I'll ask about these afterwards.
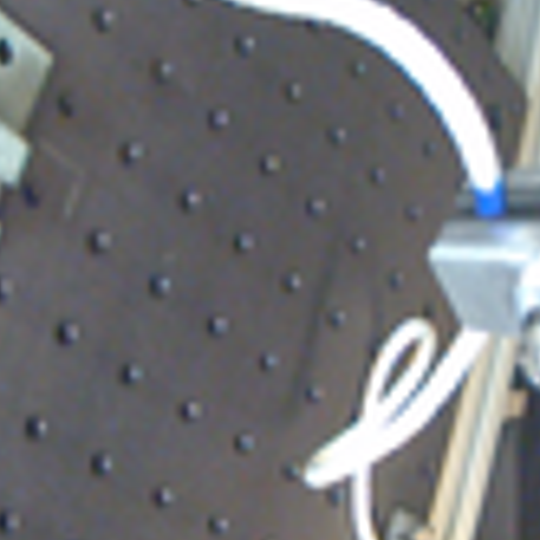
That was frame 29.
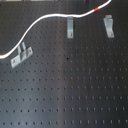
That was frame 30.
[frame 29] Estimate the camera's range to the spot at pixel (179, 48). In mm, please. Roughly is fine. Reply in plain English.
The range from the camera to the spot at pixel (179, 48) is 236 millimetres.
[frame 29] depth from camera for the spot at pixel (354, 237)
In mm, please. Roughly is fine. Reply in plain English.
The camera's distance to the spot at pixel (354, 237) comes out to 285 millimetres.
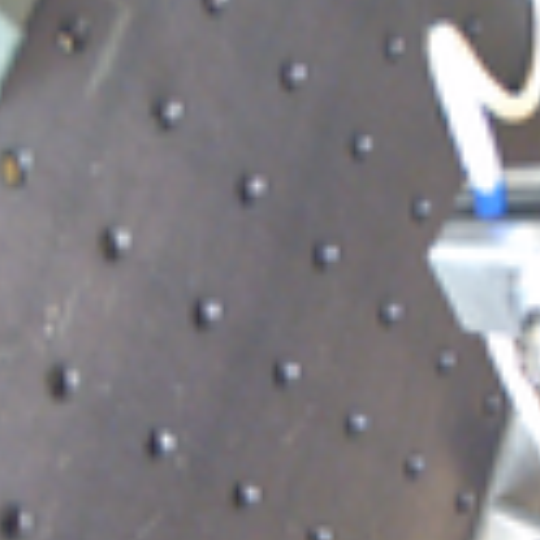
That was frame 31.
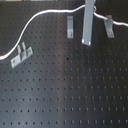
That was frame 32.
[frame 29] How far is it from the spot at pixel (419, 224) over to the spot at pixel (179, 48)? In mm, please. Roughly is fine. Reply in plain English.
The spot at pixel (419, 224) and the spot at pixel (179, 48) are 129 millimetres apart.
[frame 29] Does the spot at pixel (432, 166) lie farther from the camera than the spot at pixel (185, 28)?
yes
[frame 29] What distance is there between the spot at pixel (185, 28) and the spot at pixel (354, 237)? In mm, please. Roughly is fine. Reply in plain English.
The 3D distance between the spot at pixel (185, 28) and the spot at pixel (354, 237) comes to 98 millimetres.
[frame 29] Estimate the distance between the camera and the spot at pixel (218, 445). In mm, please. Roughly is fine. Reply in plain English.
As far as I can tell, the spot at pixel (218, 445) is 248 millimetres from the camera.
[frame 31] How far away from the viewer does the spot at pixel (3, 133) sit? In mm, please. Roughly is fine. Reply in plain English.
Measured from the camera, the spot at pixel (3, 133) is 129 millimetres away.
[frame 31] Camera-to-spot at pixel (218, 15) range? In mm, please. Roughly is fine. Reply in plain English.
From where the picture was taken, the spot at pixel (218, 15) is about 153 millimetres away.
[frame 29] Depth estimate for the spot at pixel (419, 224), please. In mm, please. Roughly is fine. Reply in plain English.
The spot at pixel (419, 224) appears at a camera distance of 305 millimetres.
